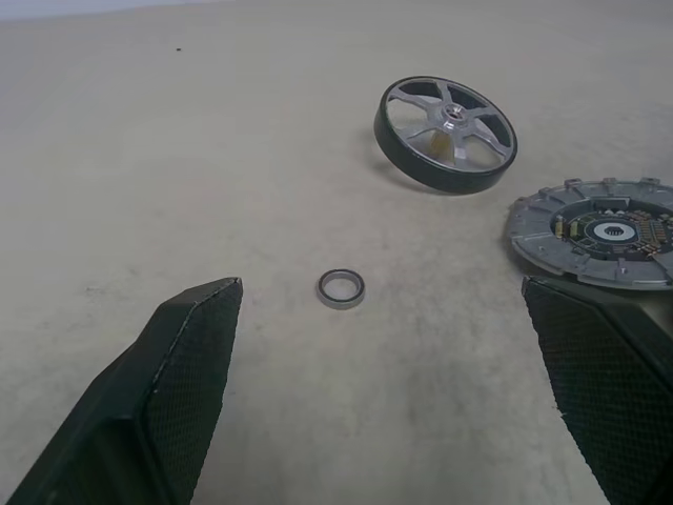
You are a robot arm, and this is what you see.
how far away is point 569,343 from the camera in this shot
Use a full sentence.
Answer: In camera coordinates, point 569,343 has a depth of 8.1 cm.
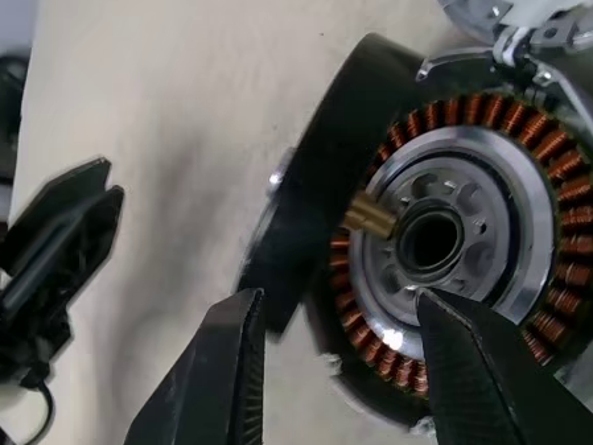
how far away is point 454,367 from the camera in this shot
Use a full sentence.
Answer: In camera coordinates, point 454,367 has a depth of 8.0 cm.
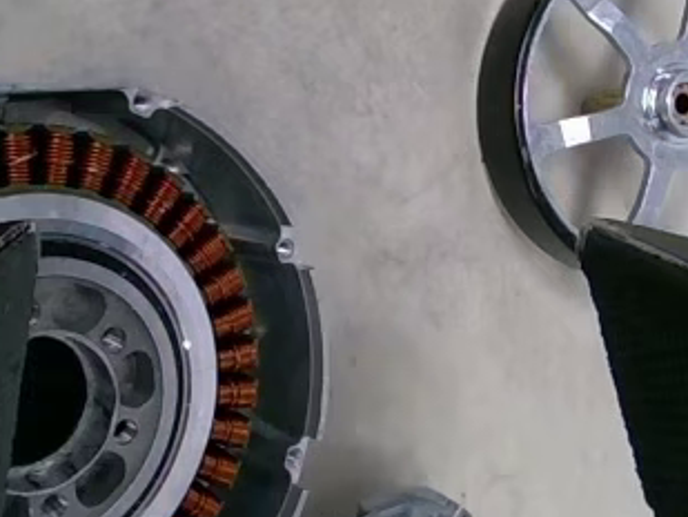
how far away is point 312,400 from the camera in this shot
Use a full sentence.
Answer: In camera coordinates, point 312,400 has a depth of 14.4 cm.
